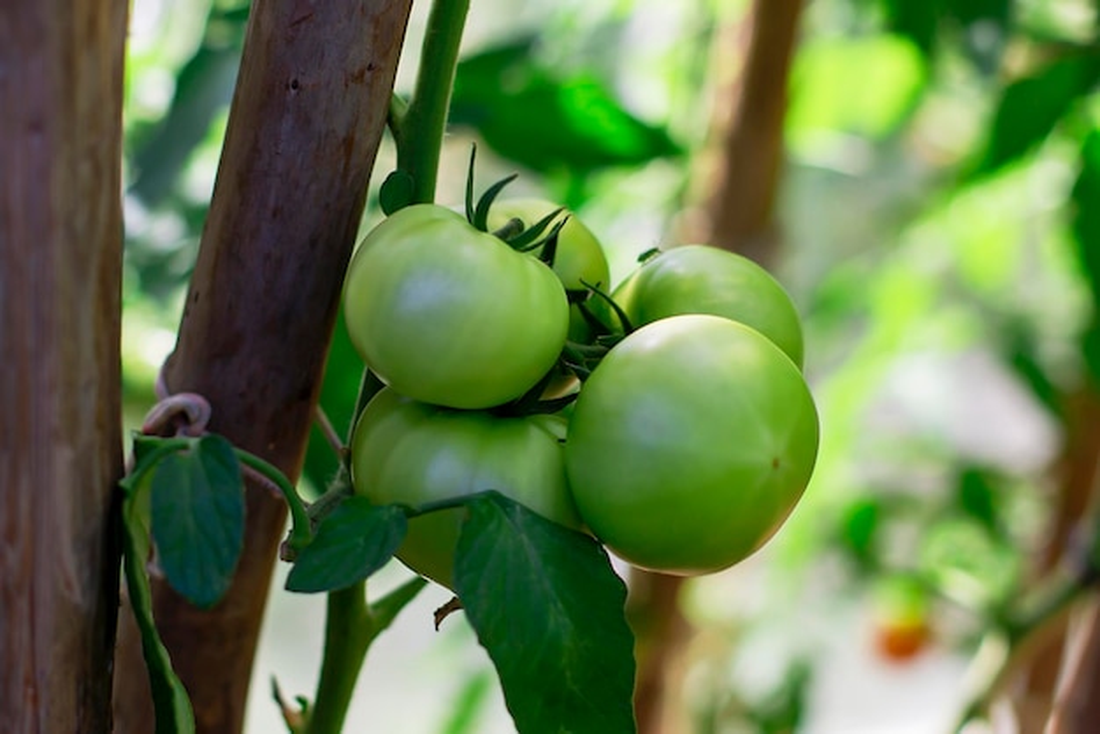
[INFO] farther object (the point at x=2, y=260 | the tomato calyx at x=513, y=225): the tomato calyx at x=513, y=225
[INFO] shallower of the green stem at x=289, y=494 and the point at x=366, y=617: the green stem at x=289, y=494
[INFO] the point at x=774, y=374 z-depth: 0.476 metres
[INFO] the green tomato at x=691, y=445 camera depth: 0.465 metres
[INFO] range the unripe tomato cluster at x=633, y=390 to the green stem at x=289, y=494: 0.091 metres
[INFO] the unripe tomato cluster range from camera: 0.467 metres
[INFO] the point at x=341, y=18 distance from lens: 0.496 metres
